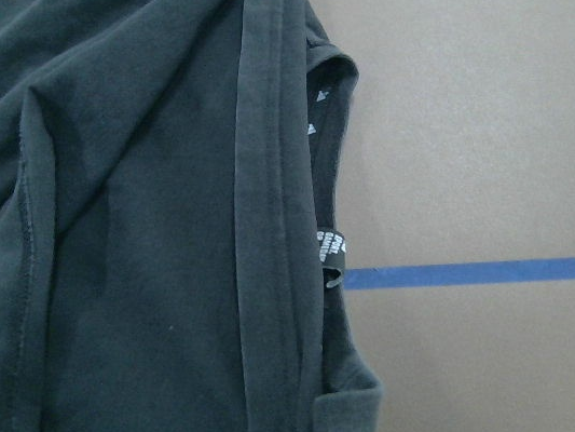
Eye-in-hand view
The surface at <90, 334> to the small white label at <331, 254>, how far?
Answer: About 11.2 centimetres.
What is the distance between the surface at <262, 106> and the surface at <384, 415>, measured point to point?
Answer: About 14.8 centimetres.
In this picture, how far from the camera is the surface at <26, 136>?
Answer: About 23.5 centimetres.
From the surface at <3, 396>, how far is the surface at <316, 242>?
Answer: About 14.4 centimetres.
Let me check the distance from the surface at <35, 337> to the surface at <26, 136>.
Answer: About 9.4 centimetres.
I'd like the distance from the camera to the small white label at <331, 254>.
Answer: About 21.9 centimetres.
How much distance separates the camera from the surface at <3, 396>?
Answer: About 20.1 centimetres.
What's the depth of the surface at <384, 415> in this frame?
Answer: About 20.7 centimetres.
